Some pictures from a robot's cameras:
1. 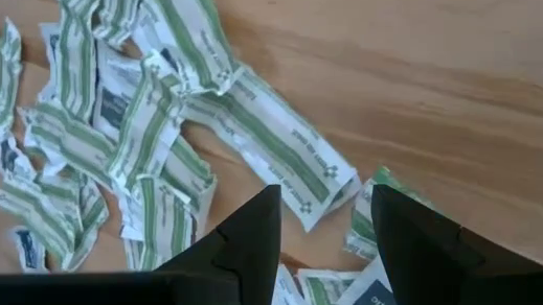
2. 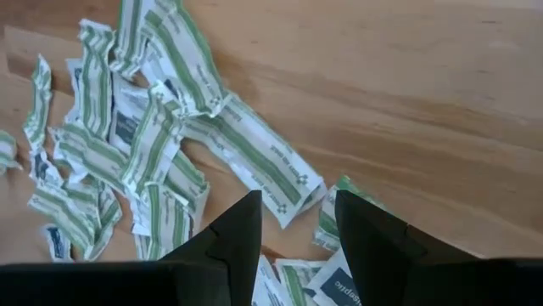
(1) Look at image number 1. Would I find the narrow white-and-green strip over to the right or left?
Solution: left
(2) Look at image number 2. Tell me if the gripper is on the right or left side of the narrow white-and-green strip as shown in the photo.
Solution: right
